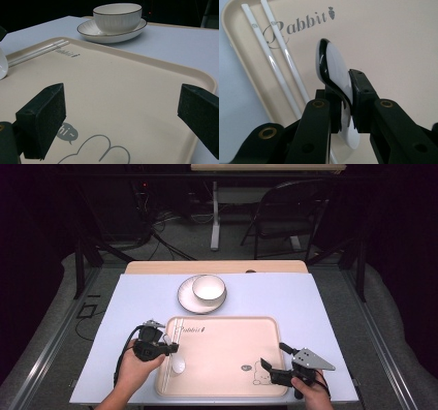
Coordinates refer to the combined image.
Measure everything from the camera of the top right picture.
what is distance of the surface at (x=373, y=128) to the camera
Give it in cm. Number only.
7.8
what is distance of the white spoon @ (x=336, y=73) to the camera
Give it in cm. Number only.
7.7
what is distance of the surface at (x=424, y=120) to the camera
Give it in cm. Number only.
19.0
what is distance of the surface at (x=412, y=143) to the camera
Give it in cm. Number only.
4.9
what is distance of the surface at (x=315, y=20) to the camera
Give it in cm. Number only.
19.0
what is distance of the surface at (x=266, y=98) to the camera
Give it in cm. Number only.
14.9
